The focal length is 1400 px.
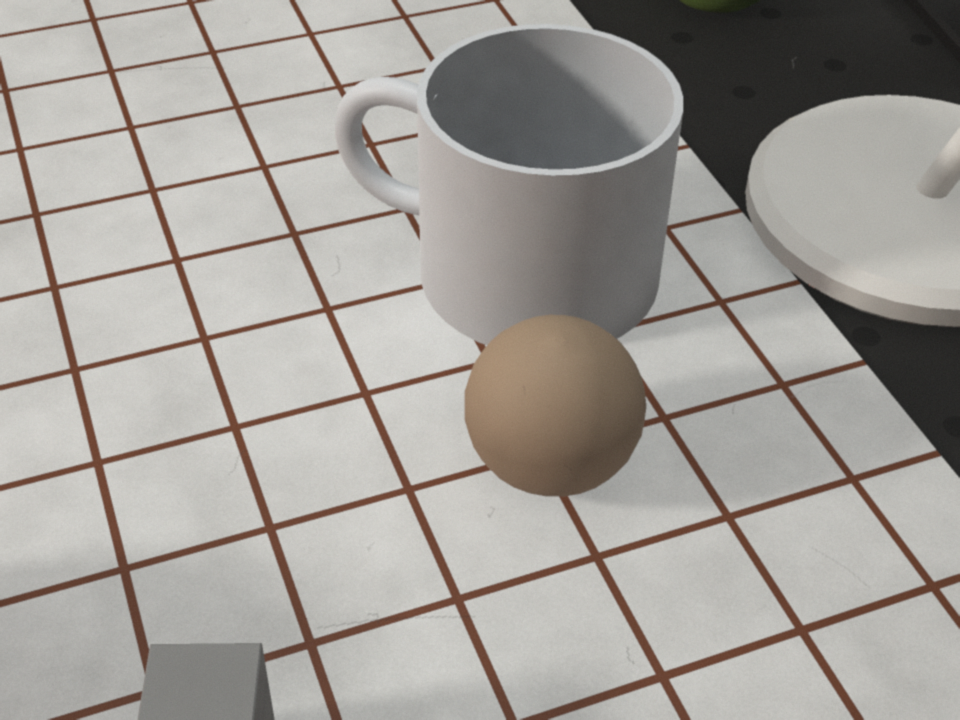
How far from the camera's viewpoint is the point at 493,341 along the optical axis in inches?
17.00

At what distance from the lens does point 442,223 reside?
47.5cm

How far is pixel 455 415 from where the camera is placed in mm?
473

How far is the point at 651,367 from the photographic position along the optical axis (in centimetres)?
49.1

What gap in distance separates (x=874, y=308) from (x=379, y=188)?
186 millimetres

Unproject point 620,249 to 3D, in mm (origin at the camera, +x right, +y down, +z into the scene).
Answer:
(47, -37, 469)

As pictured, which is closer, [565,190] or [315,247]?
[565,190]

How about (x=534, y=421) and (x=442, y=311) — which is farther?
(x=442, y=311)

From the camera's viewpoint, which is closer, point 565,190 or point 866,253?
point 565,190

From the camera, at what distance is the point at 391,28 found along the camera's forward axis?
2.123 ft

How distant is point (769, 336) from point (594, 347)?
0.359 feet

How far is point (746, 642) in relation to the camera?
410 millimetres

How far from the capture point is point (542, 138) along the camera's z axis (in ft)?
1.752

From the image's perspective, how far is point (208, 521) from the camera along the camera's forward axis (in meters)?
0.439

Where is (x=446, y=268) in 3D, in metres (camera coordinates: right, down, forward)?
(-0.012, -0.032, 0.487)

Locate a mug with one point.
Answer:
[525,217]

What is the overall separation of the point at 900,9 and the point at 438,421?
0.348 metres
